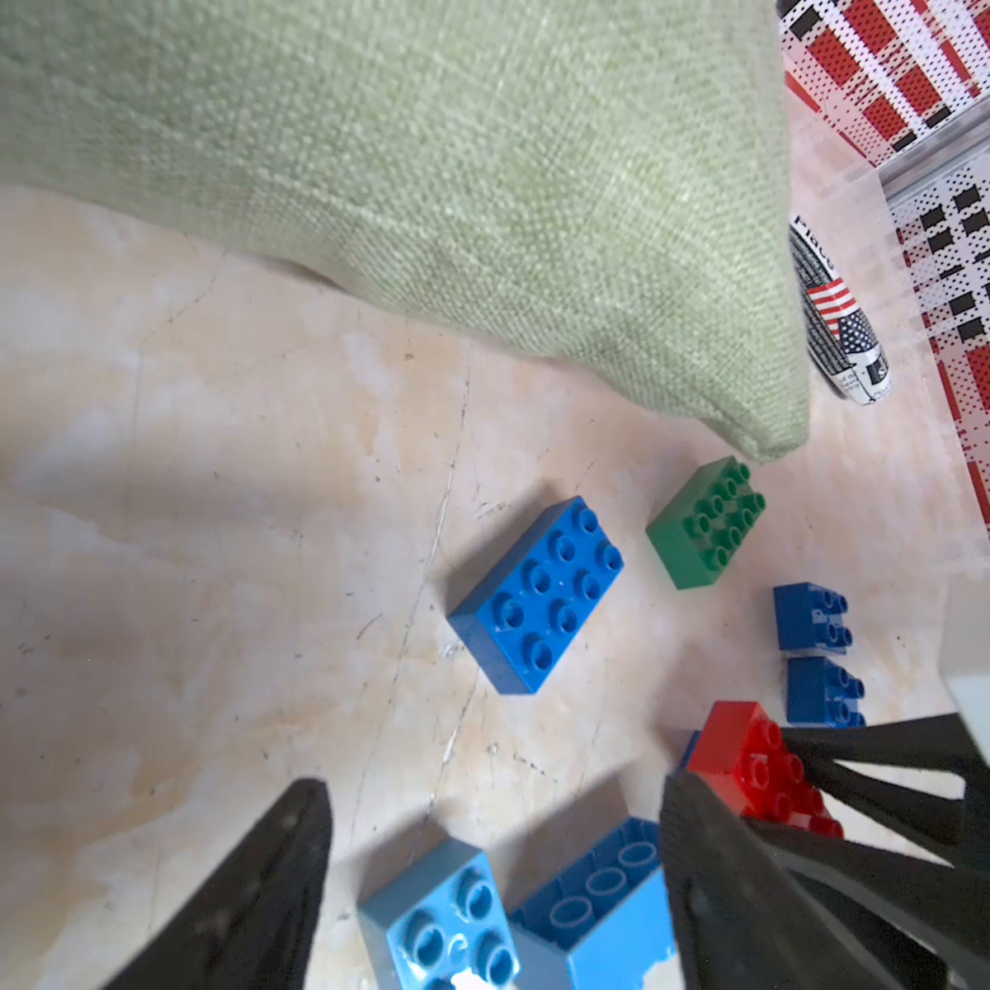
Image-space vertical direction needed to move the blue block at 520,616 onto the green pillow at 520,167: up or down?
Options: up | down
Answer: up
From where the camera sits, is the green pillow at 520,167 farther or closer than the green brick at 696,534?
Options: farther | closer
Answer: closer
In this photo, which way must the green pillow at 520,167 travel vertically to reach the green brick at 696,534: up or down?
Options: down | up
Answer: down
